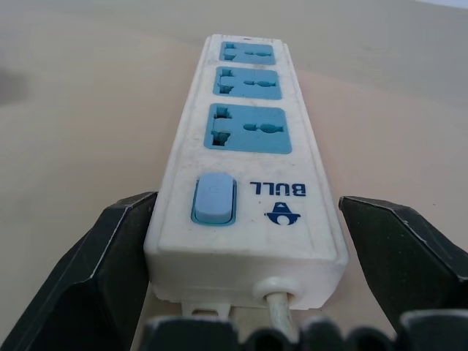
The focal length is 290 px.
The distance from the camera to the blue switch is 8 centimeters.
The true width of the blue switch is 1 centimeter.
